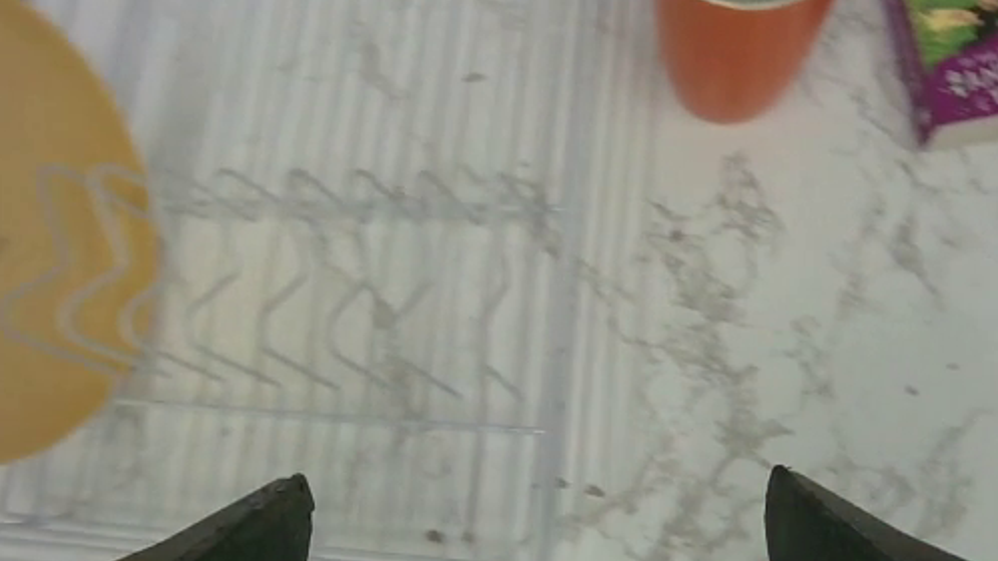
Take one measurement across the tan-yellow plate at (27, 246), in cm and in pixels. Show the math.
Real span ≈ 19.5 cm
Edge pixels: (27, 5), (27, 457)
Apparent span = 457 - 5 = 452 px
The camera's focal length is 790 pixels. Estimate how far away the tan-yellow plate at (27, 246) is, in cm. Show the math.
Distance from the camera = focal length * real span / apparent span = 790 * 19.5 / 452 = 34.1 cm
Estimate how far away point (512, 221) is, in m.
0.410
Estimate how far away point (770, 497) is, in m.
0.147
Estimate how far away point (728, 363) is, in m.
0.379
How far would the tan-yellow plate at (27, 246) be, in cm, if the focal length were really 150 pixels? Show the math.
Distance from the camera = focal length * real span / apparent span = 150 * 19.5 / 452 = 6.5 cm
